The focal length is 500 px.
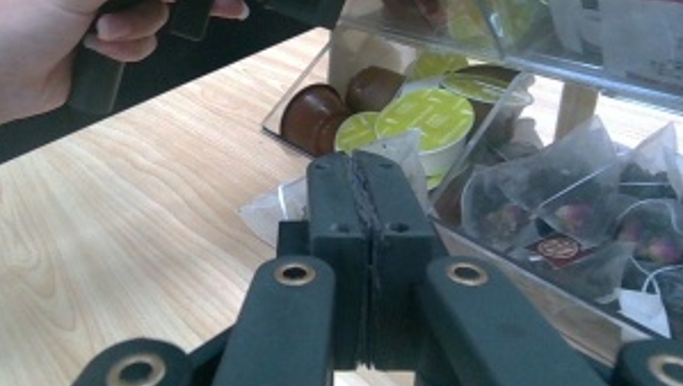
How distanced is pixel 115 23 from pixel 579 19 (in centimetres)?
20.3

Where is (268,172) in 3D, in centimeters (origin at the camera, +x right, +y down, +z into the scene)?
(-6.2, -1.7, 41.2)

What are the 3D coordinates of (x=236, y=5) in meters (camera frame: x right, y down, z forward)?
(-0.056, -0.099, 0.255)

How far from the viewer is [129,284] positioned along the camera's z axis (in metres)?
0.325

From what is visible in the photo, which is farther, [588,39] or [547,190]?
[547,190]

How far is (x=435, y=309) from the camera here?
7.0 centimetres

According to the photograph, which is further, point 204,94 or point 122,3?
point 204,94

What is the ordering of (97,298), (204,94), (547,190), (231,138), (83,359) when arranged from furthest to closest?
(204,94)
(231,138)
(97,298)
(83,359)
(547,190)

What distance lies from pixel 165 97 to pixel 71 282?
0.277 m

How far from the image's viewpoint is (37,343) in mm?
292

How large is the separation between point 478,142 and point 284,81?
0.338 meters

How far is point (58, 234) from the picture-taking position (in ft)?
1.221

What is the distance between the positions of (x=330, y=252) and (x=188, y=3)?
0.657 ft

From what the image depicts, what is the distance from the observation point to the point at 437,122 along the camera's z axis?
0.272 m

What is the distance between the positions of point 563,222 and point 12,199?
16.86 inches

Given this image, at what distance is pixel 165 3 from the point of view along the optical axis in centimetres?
23.2

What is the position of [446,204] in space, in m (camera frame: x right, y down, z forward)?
(0.053, 0.005, 0.257)

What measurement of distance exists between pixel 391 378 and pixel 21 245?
29.3 cm

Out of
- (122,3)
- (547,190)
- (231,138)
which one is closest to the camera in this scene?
(122,3)

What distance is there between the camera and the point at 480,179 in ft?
0.855

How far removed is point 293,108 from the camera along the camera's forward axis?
0.319 m

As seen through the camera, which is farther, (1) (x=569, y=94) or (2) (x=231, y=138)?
(2) (x=231, y=138)

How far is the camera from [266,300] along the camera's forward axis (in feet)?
0.216
